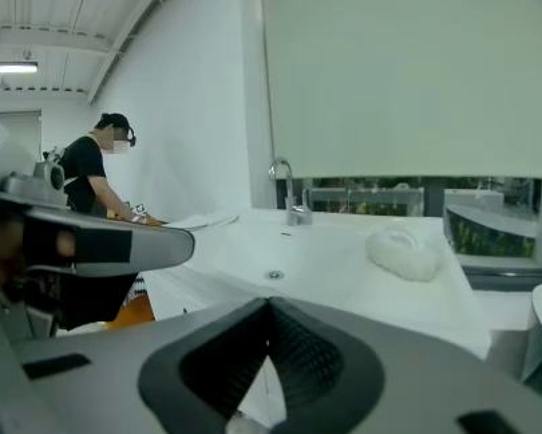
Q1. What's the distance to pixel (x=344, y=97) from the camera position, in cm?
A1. Approximately 74 cm.

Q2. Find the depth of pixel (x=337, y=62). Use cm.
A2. Approximately 70 cm.

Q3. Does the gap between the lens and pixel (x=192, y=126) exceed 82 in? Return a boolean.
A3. False

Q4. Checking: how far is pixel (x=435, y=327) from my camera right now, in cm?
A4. Approximately 20 cm.

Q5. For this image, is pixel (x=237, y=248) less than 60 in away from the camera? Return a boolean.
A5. True

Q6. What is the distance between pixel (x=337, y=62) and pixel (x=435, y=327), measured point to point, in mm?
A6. Approximately 959 mm.

